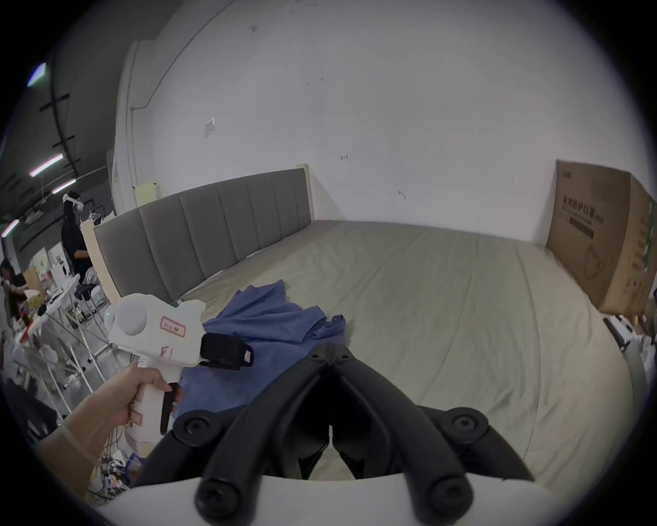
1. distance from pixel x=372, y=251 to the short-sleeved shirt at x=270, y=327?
47.7 cm
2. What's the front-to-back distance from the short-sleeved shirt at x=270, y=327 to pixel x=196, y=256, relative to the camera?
20.6 cm
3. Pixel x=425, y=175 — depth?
86.6 cm
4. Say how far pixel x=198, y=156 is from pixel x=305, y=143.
142.7 cm
